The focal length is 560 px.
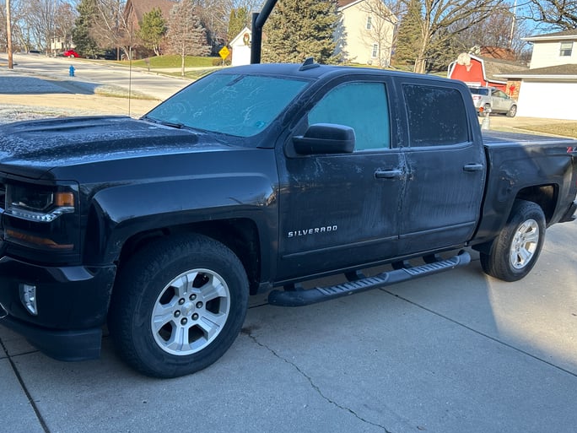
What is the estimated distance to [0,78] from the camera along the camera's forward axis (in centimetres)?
3108

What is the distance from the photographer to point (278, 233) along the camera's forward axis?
11.9 feet

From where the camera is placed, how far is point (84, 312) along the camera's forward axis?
2933mm

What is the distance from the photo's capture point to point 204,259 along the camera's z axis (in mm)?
3276

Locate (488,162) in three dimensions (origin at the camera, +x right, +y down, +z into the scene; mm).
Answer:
(1791, -484, 5069)

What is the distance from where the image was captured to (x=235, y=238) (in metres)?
3.65

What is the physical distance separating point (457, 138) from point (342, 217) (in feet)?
5.10

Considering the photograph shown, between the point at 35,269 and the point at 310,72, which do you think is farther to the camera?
the point at 310,72

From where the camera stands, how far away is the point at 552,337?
457cm

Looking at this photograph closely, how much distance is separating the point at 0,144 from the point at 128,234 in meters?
1.03

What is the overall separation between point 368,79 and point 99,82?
3299 cm

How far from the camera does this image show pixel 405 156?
431cm

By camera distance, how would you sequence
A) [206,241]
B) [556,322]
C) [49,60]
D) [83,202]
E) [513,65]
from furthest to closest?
[49,60] → [513,65] → [556,322] → [206,241] → [83,202]

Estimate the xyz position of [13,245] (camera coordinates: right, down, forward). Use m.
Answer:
(-1.44, 0.15, 2.91)

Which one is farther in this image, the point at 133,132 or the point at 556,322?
the point at 556,322

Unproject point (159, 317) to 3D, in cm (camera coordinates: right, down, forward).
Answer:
(-74, 59, 324)

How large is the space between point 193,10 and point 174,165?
75.6 meters

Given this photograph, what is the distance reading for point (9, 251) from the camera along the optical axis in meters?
2.94

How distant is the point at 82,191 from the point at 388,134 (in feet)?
7.77

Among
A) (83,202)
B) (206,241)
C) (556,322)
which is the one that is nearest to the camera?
(83,202)

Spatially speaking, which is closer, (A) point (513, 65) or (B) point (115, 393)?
(B) point (115, 393)

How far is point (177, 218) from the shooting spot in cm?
313

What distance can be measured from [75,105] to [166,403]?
16.8 metres
